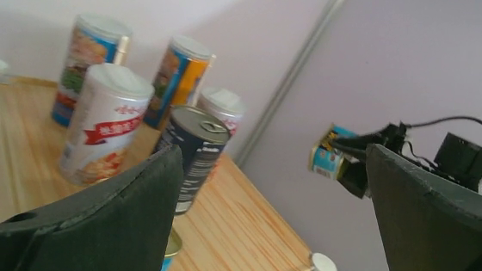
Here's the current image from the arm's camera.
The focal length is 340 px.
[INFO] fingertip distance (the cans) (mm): 255
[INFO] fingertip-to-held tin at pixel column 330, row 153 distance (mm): 403
